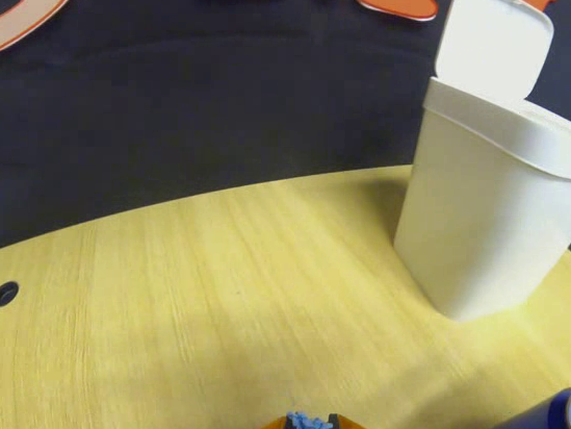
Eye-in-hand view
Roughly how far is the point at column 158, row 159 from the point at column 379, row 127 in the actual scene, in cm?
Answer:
38.5 cm
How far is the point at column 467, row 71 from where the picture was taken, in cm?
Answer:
35.8 cm
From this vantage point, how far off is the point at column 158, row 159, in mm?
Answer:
459 mm
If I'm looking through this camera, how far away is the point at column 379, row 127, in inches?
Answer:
23.1 in
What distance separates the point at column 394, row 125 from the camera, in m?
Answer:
0.595 m
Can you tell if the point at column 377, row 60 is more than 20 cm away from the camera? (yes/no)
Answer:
yes
